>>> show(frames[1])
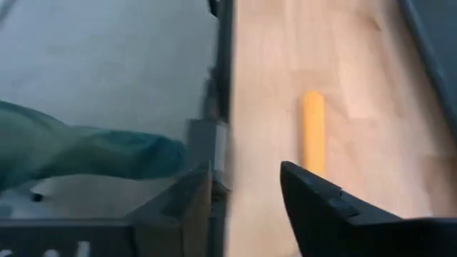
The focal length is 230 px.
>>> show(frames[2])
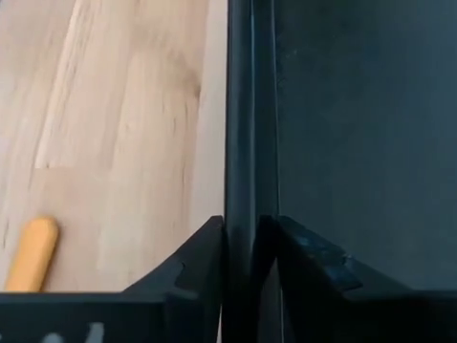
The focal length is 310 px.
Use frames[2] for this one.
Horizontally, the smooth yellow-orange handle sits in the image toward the left.
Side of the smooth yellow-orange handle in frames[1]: right.
